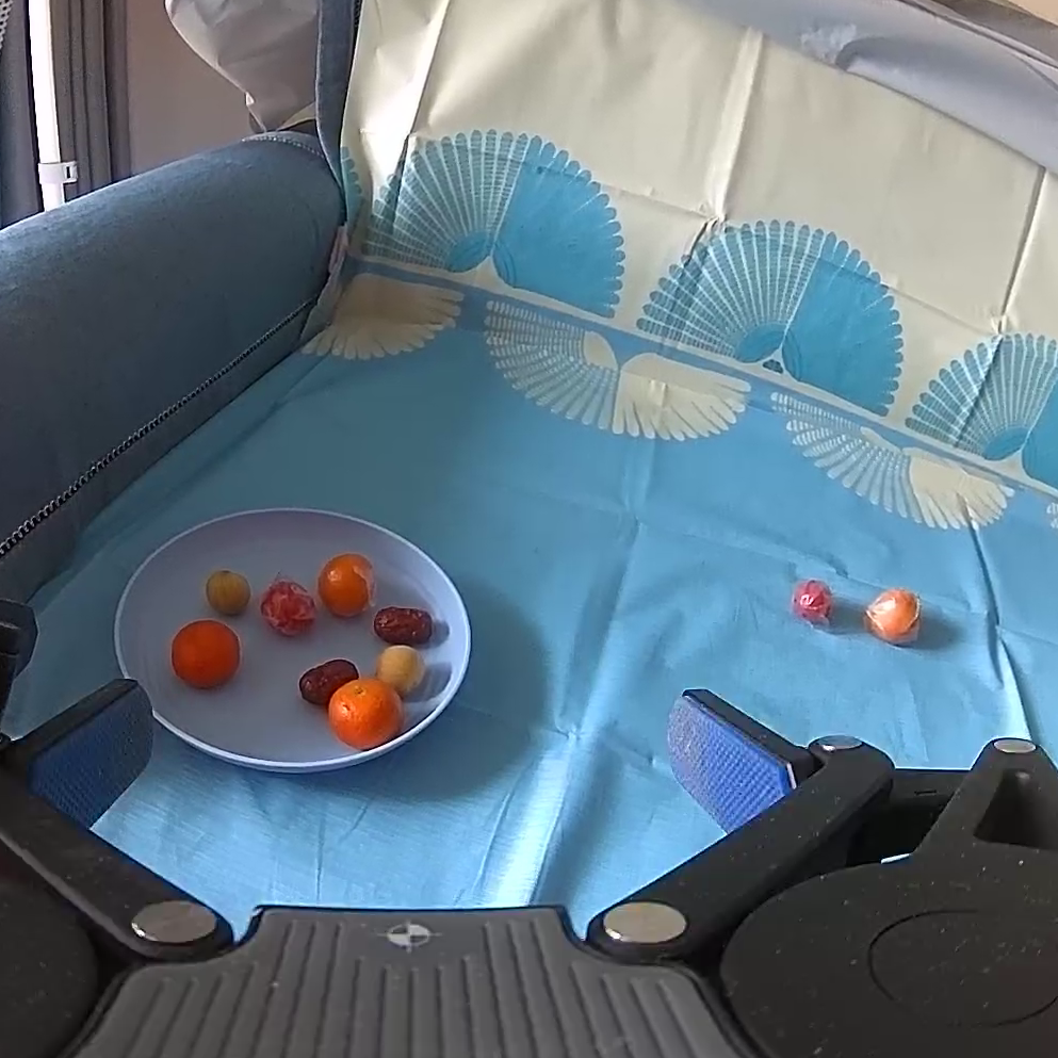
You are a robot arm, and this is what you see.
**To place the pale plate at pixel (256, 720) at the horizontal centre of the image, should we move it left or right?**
Right

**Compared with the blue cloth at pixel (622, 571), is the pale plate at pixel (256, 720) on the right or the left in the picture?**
Left

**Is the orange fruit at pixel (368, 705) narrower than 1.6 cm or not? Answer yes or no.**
No

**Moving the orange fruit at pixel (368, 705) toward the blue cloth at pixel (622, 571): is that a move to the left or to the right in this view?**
Right

